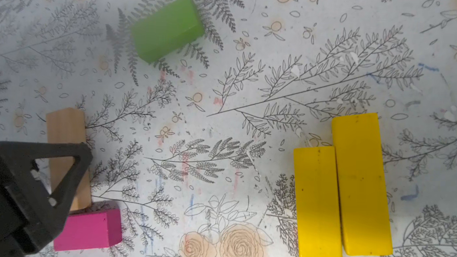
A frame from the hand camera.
How long does the green block at column 167, row 29 measure from end to end in millimetres? Roughly is fine. Answer in JSON.
Answer: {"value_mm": 65}
Distance, the green block at column 167, row 29 to the magenta-pink block at column 89, row 231 in millimetres? Roughly is fine. Answer in JSON.
Answer: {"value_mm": 179}
Range to the green block at column 167, row 29 in millimetres? Roughly is fine. Answer in JSON.
Answer: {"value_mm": 192}
